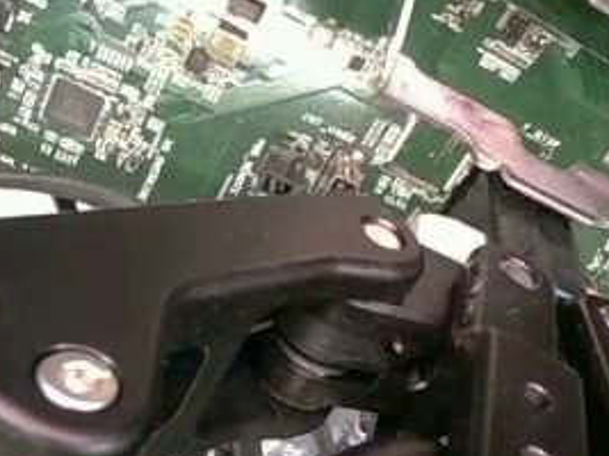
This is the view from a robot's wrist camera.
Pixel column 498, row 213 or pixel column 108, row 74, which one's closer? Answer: Pixel column 498, row 213.
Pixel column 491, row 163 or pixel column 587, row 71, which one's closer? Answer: Pixel column 491, row 163.
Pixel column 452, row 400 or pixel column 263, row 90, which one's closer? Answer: Pixel column 452, row 400.
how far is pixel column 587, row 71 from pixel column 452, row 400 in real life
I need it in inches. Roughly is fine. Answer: Approximately 5 inches.
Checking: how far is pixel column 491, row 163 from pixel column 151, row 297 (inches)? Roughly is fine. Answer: Approximately 3 inches.
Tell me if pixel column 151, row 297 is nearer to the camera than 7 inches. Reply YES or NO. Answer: YES.
